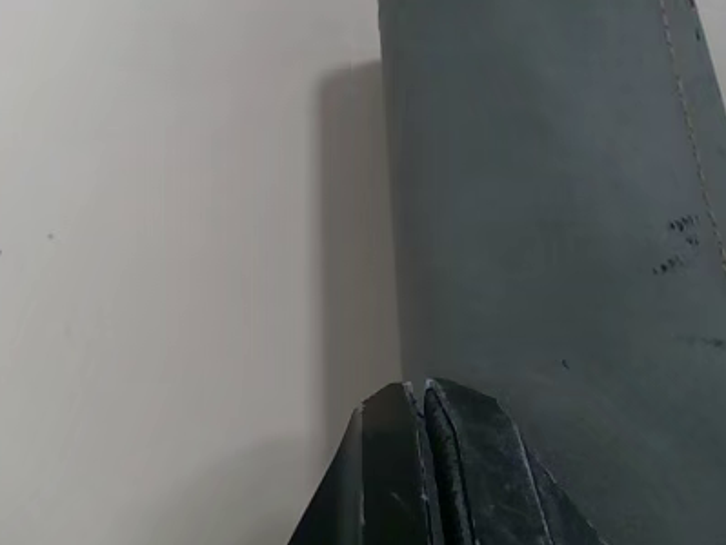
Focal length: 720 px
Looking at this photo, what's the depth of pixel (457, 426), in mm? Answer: 80mm
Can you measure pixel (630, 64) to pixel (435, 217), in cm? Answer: 4.0cm
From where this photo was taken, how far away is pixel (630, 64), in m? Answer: 0.116m
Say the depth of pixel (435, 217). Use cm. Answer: 11.1cm
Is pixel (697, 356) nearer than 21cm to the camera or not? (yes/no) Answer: yes
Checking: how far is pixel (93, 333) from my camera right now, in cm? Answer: 13.1cm
